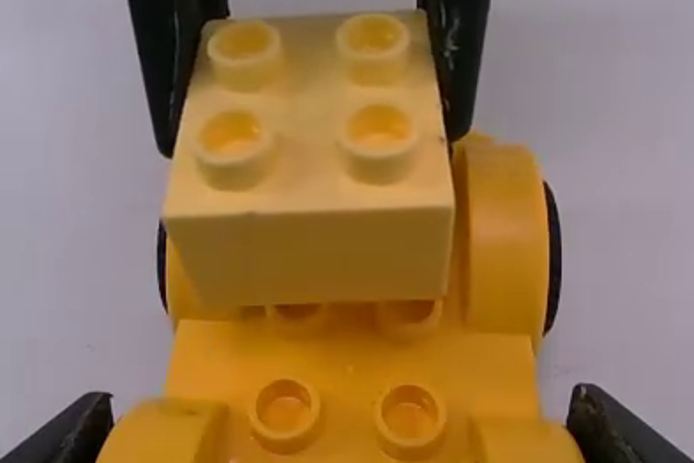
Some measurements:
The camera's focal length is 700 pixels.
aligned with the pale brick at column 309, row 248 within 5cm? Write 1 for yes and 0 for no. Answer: 1
